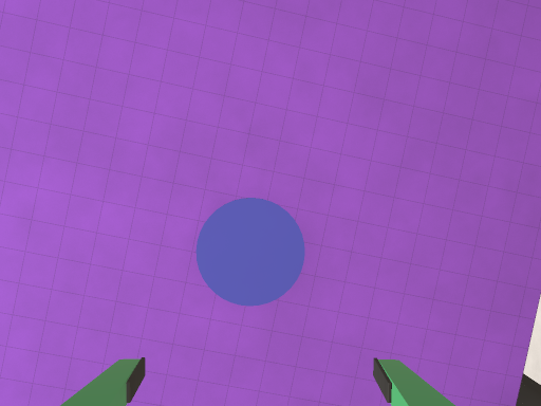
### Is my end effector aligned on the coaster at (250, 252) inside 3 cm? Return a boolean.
True

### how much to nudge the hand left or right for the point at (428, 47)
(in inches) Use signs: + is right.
5.7

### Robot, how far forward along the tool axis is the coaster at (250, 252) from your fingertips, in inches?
9.9

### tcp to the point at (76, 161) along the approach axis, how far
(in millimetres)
252

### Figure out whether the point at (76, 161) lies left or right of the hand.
left

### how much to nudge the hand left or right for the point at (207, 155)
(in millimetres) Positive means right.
-45

